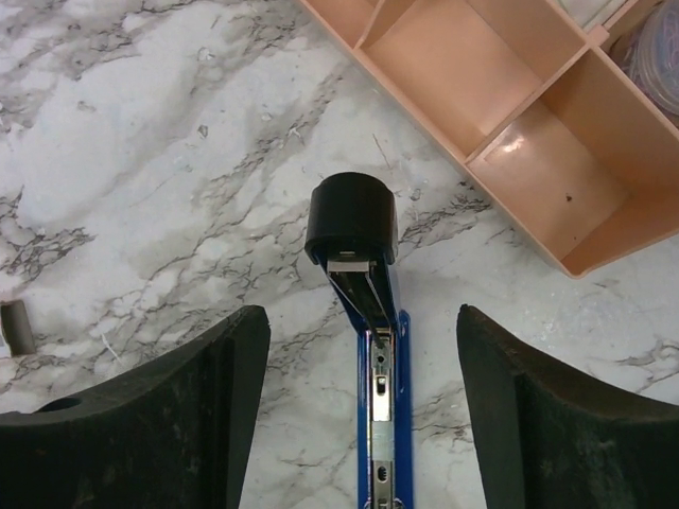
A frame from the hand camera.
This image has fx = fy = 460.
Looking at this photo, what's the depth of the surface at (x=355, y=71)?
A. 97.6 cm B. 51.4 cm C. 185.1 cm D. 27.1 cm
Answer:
D. 27.1 cm
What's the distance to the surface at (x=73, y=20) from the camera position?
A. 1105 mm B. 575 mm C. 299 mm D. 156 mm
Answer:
C. 299 mm
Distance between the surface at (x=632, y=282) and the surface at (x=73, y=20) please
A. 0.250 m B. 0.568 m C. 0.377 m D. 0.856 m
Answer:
C. 0.377 m
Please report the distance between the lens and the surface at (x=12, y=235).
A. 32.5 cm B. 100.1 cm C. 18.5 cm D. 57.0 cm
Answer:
A. 32.5 cm
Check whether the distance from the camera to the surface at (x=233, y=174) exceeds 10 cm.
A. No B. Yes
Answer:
B. Yes
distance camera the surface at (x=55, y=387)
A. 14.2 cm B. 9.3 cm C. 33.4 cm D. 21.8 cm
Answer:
C. 33.4 cm
